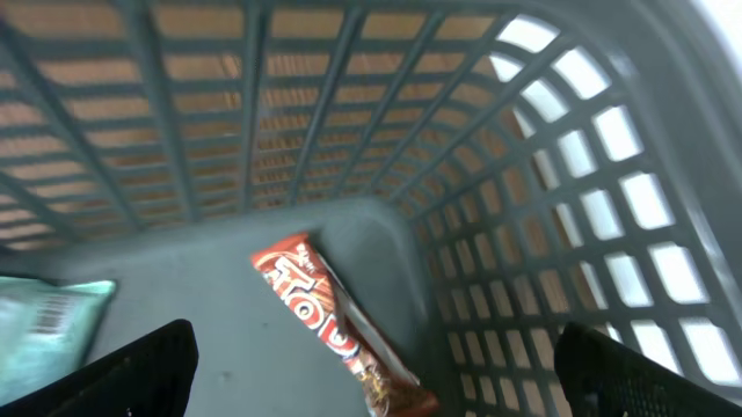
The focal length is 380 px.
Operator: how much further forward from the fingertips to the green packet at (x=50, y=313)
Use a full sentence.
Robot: The forward distance from the fingertips along the approach axis to the green packet at (x=50, y=313) is 110 mm.
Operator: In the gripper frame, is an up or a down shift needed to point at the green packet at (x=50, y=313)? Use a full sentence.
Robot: For pointing at the green packet at (x=50, y=313), the required vertical shift in the end effector's frame is down.
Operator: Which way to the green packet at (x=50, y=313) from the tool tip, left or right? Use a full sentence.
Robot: Measured against the claw, the green packet at (x=50, y=313) lies left.
